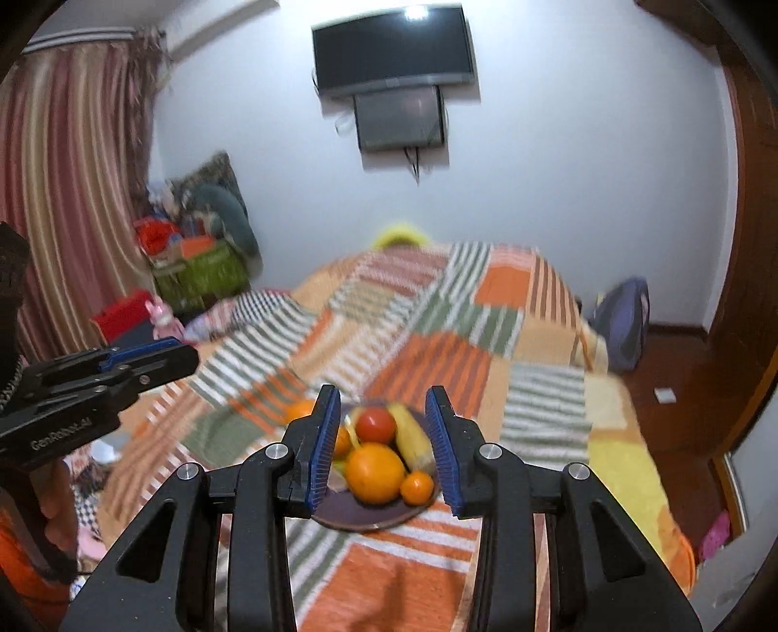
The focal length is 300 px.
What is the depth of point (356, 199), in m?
1.41
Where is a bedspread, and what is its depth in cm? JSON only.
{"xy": [485, 321], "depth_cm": 53.4}
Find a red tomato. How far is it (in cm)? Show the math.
Location: (377, 426)
Endpoints: (355, 423), (396, 426)
Size in pixels = √((396 - 355)² + (426 - 423)²) = 41 px
Actual size ≈ 4.4 cm
Depth = focal length × actual size / size in pixels = 300 × 4.4 / 41 = 32.2 cm
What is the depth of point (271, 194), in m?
1.49
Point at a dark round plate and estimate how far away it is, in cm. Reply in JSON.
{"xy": [341, 512], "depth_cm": 26.4}
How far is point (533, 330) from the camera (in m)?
0.52
